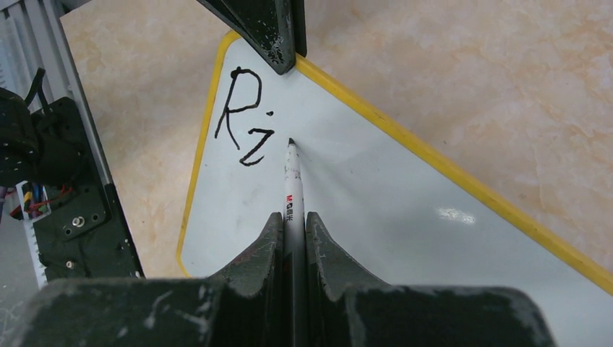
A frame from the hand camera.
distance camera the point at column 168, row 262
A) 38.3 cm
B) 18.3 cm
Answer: A
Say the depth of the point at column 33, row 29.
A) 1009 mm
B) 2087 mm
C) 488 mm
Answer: C
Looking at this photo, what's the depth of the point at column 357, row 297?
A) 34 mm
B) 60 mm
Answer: A
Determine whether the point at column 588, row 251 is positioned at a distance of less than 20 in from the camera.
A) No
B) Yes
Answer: B
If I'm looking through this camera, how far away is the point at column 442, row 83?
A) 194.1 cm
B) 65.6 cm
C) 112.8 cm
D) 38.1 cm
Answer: D
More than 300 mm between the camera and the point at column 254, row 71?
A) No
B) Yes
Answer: A
